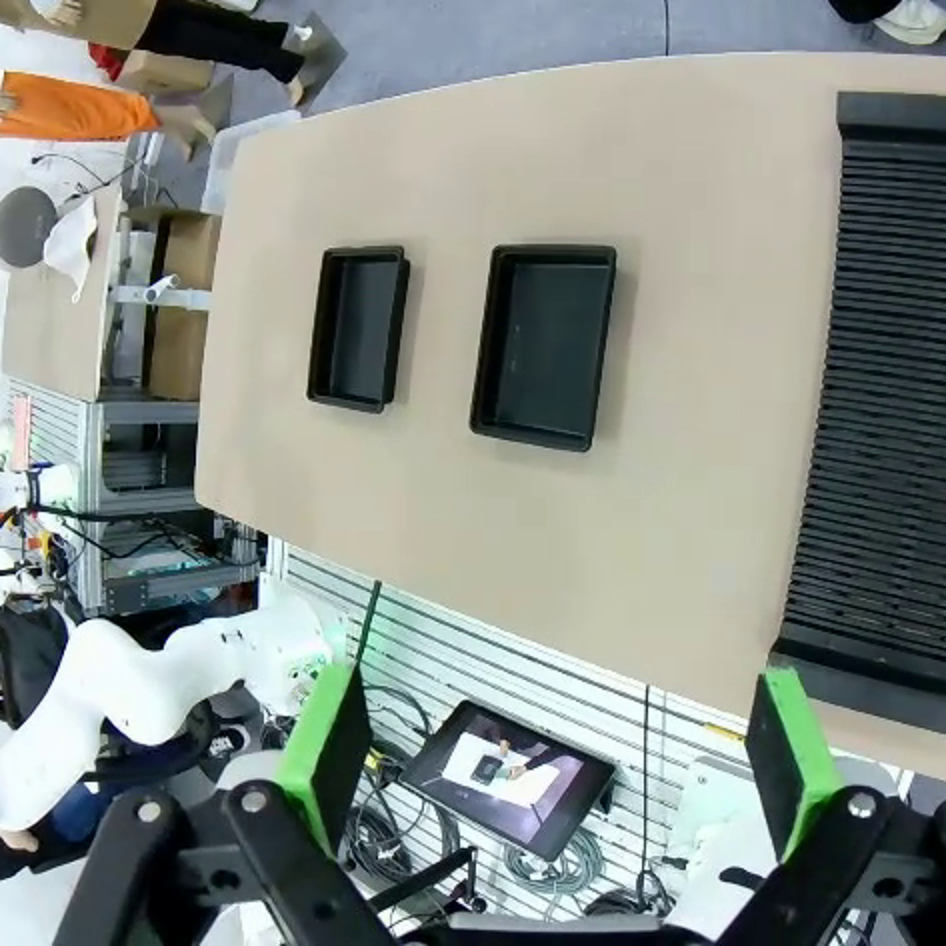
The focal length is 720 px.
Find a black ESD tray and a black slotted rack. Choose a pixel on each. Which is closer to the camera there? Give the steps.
Black ESD tray: pixel (541, 357), depth ≈ 69.8 cm
Black slotted rack: pixel (923, 461), depth ≈ 49.1 cm
Depths: 49.1 < 69.8
Closer: black slotted rack
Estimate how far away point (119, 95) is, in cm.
218.2
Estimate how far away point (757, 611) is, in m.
0.593
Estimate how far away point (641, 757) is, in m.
0.814
